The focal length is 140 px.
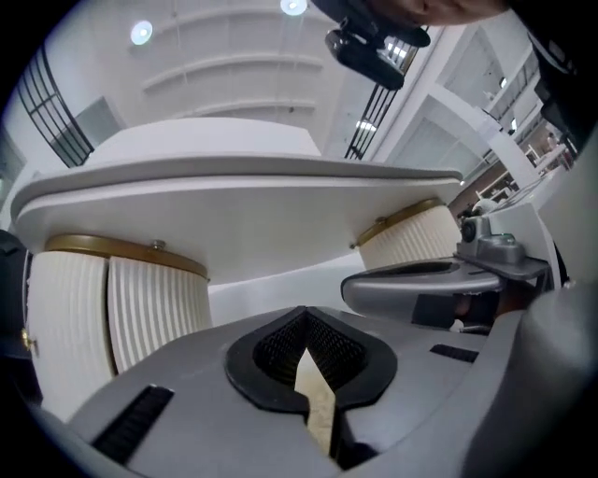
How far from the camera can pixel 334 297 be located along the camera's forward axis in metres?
0.609

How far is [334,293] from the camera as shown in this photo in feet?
2.013

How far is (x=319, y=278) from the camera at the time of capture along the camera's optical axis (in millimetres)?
630

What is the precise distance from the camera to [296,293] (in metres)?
0.597

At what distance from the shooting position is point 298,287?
60.6 cm

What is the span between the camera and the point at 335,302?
1.974 feet

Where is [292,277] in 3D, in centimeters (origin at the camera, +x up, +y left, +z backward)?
(-18.1, 4.6, -62.1)

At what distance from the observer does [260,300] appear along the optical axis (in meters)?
0.563

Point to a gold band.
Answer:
[121,249]

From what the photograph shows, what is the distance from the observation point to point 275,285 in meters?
0.592
